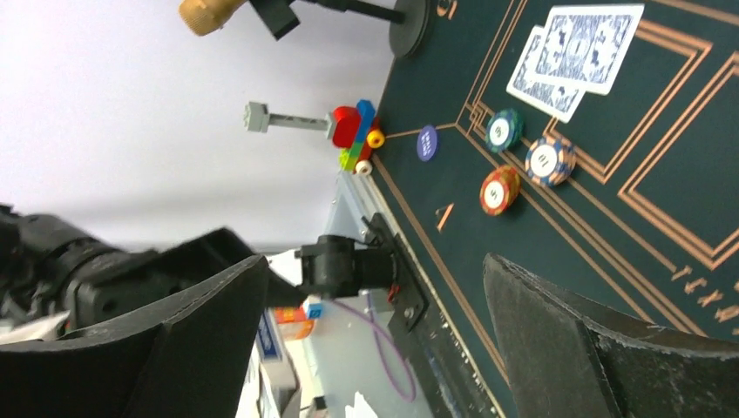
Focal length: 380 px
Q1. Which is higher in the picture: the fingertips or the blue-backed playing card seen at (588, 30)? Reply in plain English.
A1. The blue-backed playing card seen at (588, 30) is higher in the picture.

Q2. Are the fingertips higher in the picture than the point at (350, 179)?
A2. No.

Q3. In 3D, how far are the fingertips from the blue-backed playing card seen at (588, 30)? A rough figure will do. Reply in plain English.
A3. Roughly 0.30 m.

